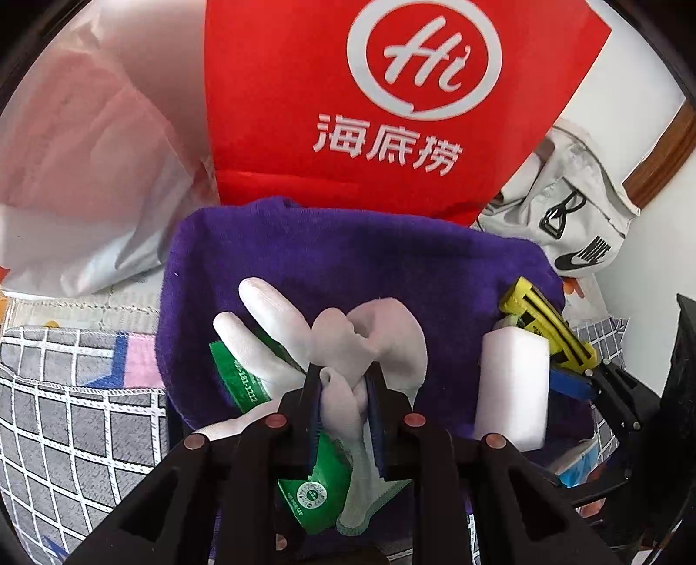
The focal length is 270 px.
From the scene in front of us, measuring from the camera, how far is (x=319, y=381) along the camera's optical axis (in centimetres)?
10.0

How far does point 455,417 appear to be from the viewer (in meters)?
0.170

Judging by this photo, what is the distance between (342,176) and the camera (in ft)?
0.544

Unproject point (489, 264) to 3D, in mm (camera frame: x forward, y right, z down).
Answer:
(232, 142, -37)

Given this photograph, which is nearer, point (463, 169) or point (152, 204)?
point (152, 204)

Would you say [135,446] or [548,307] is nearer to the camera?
[135,446]

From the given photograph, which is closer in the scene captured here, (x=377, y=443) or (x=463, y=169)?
(x=377, y=443)

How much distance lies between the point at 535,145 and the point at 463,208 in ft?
0.283

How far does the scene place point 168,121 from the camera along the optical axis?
118 mm

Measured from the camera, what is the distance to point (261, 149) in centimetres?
14.1

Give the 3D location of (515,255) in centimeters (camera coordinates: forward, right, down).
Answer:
(23.0, 17.6, -4.8)

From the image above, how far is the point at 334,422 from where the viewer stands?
9.8 cm

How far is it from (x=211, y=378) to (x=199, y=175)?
148 millimetres

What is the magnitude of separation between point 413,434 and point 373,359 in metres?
0.052

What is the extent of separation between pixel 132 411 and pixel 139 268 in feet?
0.320

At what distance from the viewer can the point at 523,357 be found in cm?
13.9

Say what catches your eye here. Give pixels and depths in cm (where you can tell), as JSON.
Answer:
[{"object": "white work glove", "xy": [348, 348], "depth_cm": 11.6}, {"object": "white plastic bag", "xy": [87, 174]}, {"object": "purple towel", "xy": [348, 261], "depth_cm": 19.7}, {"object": "checked bedsheet", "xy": [65, 413]}, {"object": "red bag", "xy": [370, 109], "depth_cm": 12.0}]

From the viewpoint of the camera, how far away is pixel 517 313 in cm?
19.1
